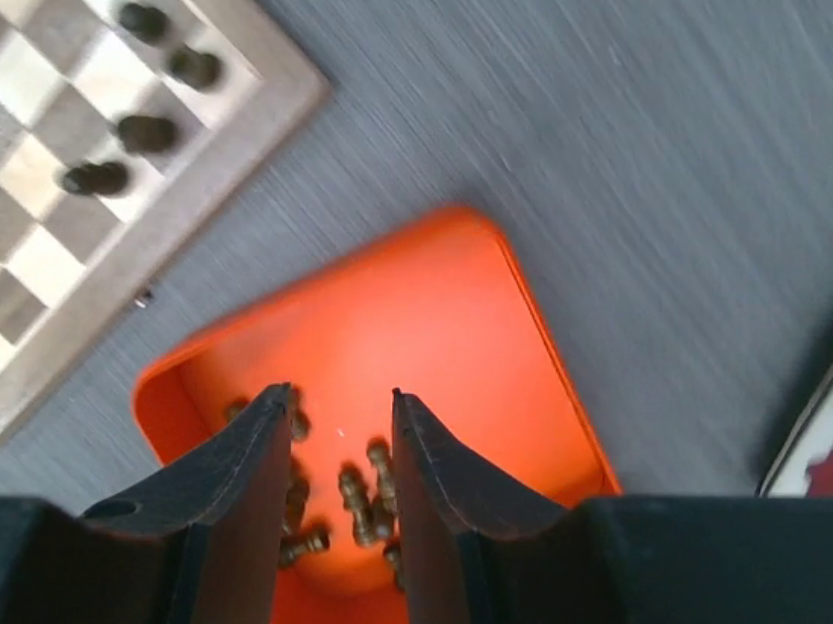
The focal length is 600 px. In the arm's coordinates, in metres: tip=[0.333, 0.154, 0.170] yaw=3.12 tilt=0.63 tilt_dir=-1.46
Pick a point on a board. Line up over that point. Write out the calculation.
Board: at (3, 71)
Where the gripper would land: (373, 287)
Offset right in the image ~ -0.167 m
Offset up in the image ~ 0.099 m
Image right, in the arm's axes = (cos(yaw), sin(yaw)) = (cos(3.12), sin(3.12)) = (-1.000, 0.022)
Image up, in the arm's axes = (-sin(yaw), cos(yaw)) = (-0.022, -1.000)
Move = offset right * image right + offset up * image up = -0.167 * (-1.000, 0.022) + 0.099 * (-0.022, -1.000) = (0.165, -0.103) m
Goal = tip + move = (0.333, 0.154) + (0.165, -0.103) = (0.498, 0.051) m
Distance to move = sqrt(0.165**2 + (-0.103)**2) = 0.195 m
Lined up before moving (within 0.02 m)? 0.195 >= 0.02, so no
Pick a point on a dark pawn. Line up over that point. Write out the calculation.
Dark pawn: at (144, 21)
Where the gripper would land: (373, 287)
Offset right in the image ~ -0.090 m
Offset up in the image ~ 0.114 m
Image right, in the arm's axes = (cos(yaw), sin(yaw)) = (cos(3.12), sin(3.12)) = (-1.000, 0.022)
Image up, in the arm's axes = (-sin(yaw), cos(yaw)) = (-0.022, -1.000)
Move = offset right * image right + offset up * image up = -0.090 * (-1.000, 0.022) + 0.114 * (-0.022, -1.000) = (0.087, -0.116) m
Goal = tip + move = (0.333, 0.154) + (0.087, -0.116) = (0.420, 0.038) m
Distance to move = sqrt(0.087**2 + (-0.116)**2) = 0.145 m
Lined up before moving (within 0.02 m)? 0.145 >= 0.02, so no
